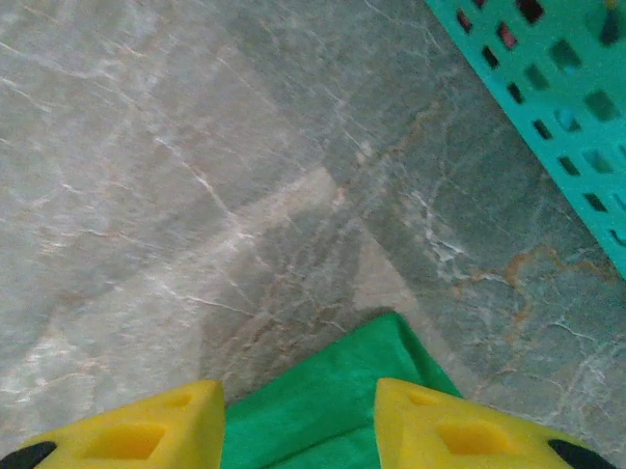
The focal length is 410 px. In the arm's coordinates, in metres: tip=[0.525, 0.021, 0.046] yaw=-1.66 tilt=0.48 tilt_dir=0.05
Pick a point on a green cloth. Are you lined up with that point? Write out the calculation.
Green cloth: at (299, 440)
Spot straight below the gripper: (305, 369)
Offset right in the image: about -0.001 m
Offset up in the image: about -0.020 m
Image right, in the arm's axes = (cos(yaw), sin(yaw)) = (cos(-1.66), sin(-1.66)) = (-0.089, -0.996)
Image up, in the arm's axes = (-sin(yaw), cos(yaw)) = (0.996, -0.089)
Move = offset right * image right + offset up * image up = -0.001 * (-0.089, -0.996) + (-0.020) * (0.996, -0.089) = (-0.020, 0.003) m
Target = tip + move = (0.525, 0.021) + (-0.020, 0.003) = (0.505, 0.024) m
Length of the move = sqrt((-0.020)^2 + 0.003^2) = 0.02022 m
Lined up (within 0.02 m)? 0.02022 >= 0.02, so no
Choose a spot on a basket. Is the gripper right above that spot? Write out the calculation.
Basket: at (548, 57)
Spot straight below the gripper: (305, 369)
Offset right in the image: about 0.048 m
Offset up in the image: about 0.070 m
Image right, in the arm's axes = (cos(yaw), sin(yaw)) = (cos(-1.66), sin(-1.66)) = (-0.089, -0.996)
Image up, in the arm's axes = (-sin(yaw), cos(yaw)) = (0.996, -0.089)
Move = offset right * image right + offset up * image up = 0.048 * (-0.089, -0.996) + 0.070 * (0.996, -0.089) = (0.065, -0.054) m
Target = tip + move = (0.525, 0.021) + (0.065, -0.054) = (0.590, -0.033) m
Length of the move = sqrt(0.065^2 + (-0.054)^2) = 0.085 m
Lined up (within 0.02 m)? 0.085 >= 0.02, so no
